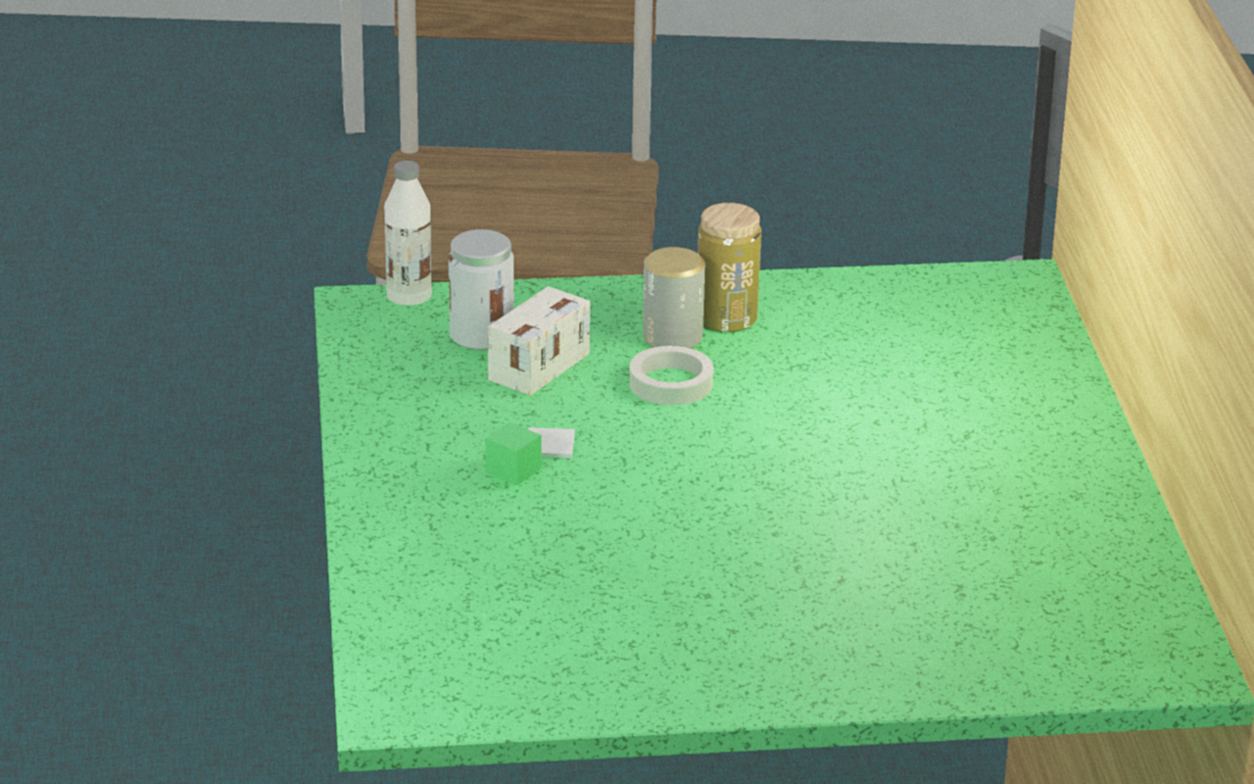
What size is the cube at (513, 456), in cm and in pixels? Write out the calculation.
True span ≈ 7.0 cm
Opposite edges: (513, 423), (513, 483)
Span in pixels = 483 - 423 = 60 px
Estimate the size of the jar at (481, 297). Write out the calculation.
True span ≈ 14.6 cm
Opposite edges: (481, 229), (481, 349)
Span in pixels = 349 - 229 = 120 px
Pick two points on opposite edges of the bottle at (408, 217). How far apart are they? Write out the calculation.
True span ≈ 18.7 cm
Opposite edges: (408, 161), (408, 304)
Span in pixels = 304 - 161 = 143 px
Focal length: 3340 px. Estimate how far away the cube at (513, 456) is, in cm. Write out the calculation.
Depth = focal length × true span / span in pixels = 3340 × 7.0 / 60 = 389.7 cm
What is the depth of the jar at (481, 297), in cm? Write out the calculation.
Depth = focal length × true span / span in pixels = 3340 × 14.6 / 120 = 406.4 cm
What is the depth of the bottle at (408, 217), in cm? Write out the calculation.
Depth = focal length × true span / span in pixels = 3340 × 18.7 / 143 = 436.8 cm
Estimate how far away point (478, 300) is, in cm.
404.5
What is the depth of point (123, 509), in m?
5.377
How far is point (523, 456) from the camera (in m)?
3.813
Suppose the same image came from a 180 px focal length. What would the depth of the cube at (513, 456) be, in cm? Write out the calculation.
Depth = focal length × true span / span in pixels = 180 × 7.0 / 60 = 21.0 cm
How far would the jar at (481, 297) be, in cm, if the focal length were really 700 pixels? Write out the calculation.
Depth = focal length × true span / span in pixels = 700 × 14.6 / 120 = 85.2 cm
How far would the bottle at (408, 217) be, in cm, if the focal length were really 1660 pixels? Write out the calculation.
Depth = focal length × true span / span in pixels = 1660 × 18.7 / 143 = 217.1 cm
